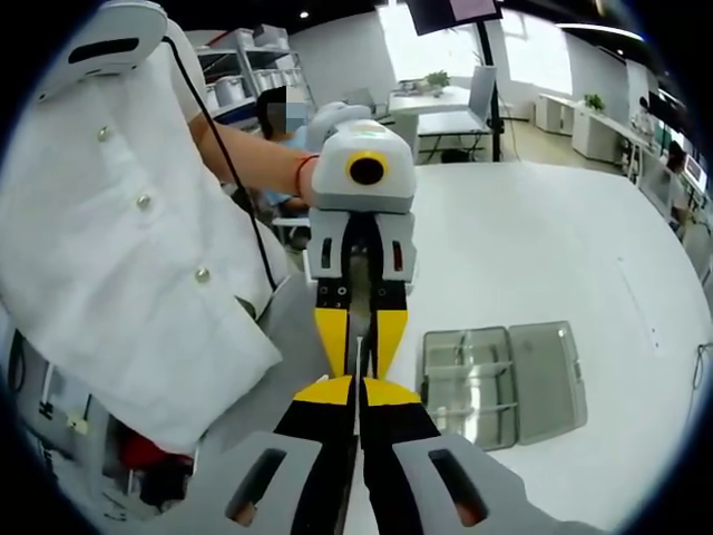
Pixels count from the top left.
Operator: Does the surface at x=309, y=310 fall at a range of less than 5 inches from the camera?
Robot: No
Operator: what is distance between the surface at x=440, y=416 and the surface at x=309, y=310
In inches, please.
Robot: 8.7 inches
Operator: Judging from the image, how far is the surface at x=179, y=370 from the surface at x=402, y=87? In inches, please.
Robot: 154.4 inches
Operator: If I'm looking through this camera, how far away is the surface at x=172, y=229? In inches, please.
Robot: 5.6 inches
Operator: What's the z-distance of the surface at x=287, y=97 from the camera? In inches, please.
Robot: 32.7 inches
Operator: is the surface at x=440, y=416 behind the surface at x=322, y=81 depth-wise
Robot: No
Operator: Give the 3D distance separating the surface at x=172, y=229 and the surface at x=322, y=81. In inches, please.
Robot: 155.6 inches
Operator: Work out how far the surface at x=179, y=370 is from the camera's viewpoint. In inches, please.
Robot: 5.3 inches
